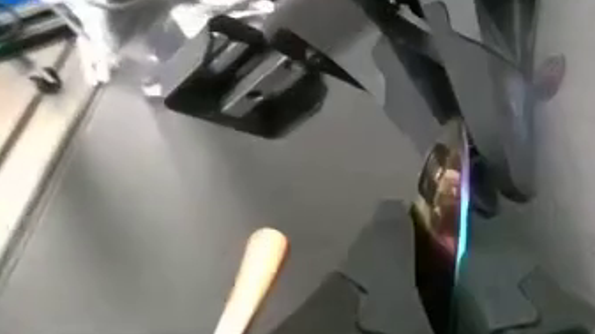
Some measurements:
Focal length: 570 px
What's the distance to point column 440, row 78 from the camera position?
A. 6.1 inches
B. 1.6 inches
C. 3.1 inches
A.
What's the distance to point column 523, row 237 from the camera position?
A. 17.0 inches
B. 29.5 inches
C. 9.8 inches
C.
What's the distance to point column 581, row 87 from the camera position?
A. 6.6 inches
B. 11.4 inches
B.
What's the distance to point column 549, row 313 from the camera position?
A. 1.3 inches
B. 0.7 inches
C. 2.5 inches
C.
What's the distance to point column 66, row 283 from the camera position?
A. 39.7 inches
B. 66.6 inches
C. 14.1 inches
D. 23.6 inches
C.
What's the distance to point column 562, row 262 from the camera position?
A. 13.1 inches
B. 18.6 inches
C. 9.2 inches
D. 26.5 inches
C.
